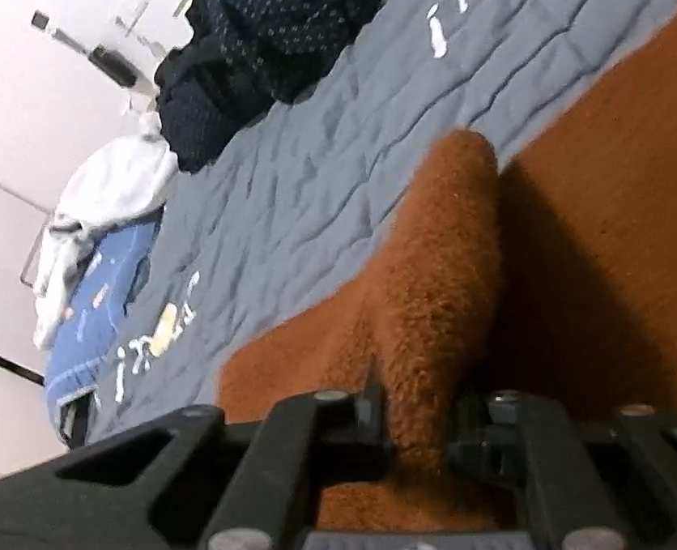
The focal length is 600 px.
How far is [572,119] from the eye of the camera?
0.765ft

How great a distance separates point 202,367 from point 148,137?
852 millimetres

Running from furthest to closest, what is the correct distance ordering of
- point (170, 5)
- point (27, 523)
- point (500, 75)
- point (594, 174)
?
point (170, 5), point (500, 75), point (594, 174), point (27, 523)

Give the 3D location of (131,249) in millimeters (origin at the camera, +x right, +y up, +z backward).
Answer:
(-376, 40, -1052)

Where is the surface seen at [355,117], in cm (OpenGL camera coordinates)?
(1.2, 12.4, -46.8)

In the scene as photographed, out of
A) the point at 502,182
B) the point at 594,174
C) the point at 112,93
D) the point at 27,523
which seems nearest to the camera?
the point at 27,523

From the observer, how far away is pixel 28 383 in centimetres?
191.3

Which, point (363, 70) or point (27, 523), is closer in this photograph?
point (27, 523)

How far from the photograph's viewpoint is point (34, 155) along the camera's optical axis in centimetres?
216.9

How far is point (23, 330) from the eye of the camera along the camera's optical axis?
1.990m

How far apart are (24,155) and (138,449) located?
8.126ft

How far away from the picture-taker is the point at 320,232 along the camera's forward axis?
0.429 metres

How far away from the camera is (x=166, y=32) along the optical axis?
179.3cm

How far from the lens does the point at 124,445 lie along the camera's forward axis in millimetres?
80

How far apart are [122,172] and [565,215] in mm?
1102

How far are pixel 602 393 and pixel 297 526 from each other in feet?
0.451

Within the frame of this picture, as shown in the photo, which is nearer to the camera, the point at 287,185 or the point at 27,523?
the point at 27,523

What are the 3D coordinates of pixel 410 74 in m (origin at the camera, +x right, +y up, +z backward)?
(0.051, 0.144, -0.419)

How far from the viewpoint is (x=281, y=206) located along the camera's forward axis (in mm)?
516

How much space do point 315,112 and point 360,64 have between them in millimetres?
60

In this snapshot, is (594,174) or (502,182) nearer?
(594,174)

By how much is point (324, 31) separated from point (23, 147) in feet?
6.653

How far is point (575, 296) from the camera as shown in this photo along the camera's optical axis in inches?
7.72
